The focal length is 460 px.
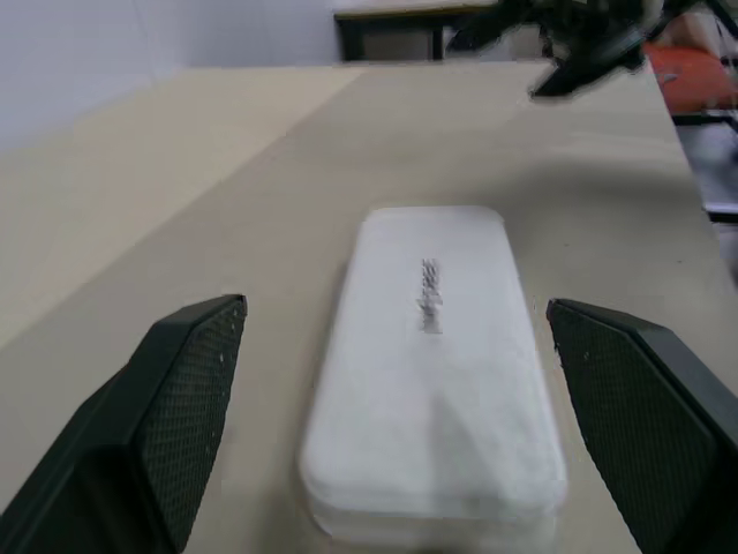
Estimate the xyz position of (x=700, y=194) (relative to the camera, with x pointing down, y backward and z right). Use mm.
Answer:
(-60, -320, 238)

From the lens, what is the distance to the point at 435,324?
7.07 inches

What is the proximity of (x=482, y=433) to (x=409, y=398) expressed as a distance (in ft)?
0.09

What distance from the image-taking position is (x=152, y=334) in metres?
0.07

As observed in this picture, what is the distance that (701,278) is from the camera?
0.809 ft

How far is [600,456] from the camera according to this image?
0.08 m

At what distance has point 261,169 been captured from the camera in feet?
1.41

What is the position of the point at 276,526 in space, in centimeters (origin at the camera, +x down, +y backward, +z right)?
(8.0, -14.5, -3.0)

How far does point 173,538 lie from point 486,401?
10.7 centimetres

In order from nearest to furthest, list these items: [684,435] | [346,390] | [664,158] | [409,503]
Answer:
1. [684,435]
2. [409,503]
3. [346,390]
4. [664,158]

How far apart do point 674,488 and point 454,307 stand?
0.13 meters

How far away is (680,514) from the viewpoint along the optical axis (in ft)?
0.20

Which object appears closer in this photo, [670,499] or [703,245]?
[670,499]

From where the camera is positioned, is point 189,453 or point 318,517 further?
point 318,517

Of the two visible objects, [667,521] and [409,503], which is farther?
[409,503]

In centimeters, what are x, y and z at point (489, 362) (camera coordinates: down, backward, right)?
(3.0, -16.2, 4.3)

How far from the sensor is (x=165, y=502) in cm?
6.3

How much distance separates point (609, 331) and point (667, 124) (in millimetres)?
457

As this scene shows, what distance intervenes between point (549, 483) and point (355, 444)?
0.06m

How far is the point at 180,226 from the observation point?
1.167 feet

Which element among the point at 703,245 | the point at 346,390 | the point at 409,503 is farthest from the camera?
the point at 703,245

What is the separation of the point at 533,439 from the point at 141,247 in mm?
304

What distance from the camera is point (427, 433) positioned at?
141 millimetres
